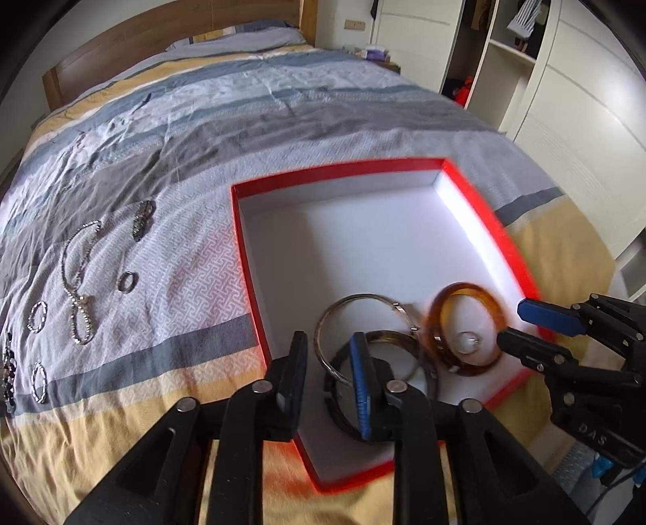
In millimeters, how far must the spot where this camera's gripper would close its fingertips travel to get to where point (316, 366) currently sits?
28

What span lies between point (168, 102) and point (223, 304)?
61.6cm

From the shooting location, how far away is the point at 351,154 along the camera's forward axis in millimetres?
256

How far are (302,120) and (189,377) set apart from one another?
1.141ft

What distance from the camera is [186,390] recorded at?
126mm

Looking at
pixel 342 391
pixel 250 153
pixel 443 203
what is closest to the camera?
pixel 342 391

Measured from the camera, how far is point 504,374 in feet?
0.484

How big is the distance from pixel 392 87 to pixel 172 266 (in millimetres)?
630

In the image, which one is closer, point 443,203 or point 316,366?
point 316,366

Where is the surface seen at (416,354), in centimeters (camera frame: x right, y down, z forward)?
(6.0, 5.4, 15.6)

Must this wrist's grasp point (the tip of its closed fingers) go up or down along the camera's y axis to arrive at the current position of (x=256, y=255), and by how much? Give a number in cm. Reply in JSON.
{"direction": "up", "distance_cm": 4.9}

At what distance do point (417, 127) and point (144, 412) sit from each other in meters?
0.479

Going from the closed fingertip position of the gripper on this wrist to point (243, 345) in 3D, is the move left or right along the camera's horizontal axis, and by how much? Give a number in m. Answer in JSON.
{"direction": "left", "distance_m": 0.054}

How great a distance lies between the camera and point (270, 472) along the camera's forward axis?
108mm

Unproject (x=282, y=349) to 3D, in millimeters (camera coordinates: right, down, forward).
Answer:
(-29, 46, 150)

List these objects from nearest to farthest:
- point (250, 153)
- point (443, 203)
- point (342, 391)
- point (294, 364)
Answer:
point (294, 364) → point (342, 391) → point (443, 203) → point (250, 153)

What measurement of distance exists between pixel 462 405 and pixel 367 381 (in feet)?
0.114

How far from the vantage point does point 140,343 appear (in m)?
0.138

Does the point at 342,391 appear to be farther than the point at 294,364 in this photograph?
Yes

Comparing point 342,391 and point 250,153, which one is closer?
point 342,391

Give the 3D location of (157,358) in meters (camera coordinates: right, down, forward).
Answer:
(-0.117, 0.057, 0.135)

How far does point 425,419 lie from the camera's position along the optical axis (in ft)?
0.198

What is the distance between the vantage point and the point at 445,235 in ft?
0.695

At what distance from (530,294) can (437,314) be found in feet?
0.297

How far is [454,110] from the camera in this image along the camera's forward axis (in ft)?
1.416

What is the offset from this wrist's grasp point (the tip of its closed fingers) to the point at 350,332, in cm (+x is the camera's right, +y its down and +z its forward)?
(1.5, 0.3, 3.0)

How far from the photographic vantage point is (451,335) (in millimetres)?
165
